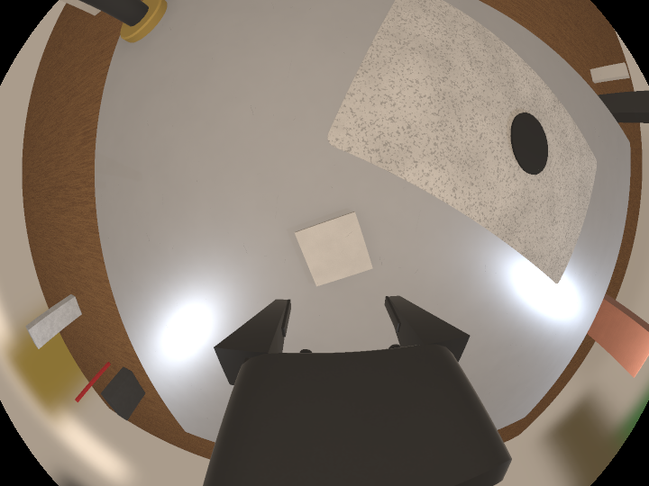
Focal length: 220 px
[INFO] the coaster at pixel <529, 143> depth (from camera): 0.193 metres.
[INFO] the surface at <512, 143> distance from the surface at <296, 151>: 0.275 metres.
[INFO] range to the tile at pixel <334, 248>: 0.241 metres.
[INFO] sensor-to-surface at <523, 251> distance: 0.242 metres.
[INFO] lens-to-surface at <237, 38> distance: 0.172 metres.
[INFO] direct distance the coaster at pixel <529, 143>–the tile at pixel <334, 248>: 0.308 metres.
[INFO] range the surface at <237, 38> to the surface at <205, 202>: 0.207 metres.
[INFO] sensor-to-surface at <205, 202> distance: 0.232 metres.
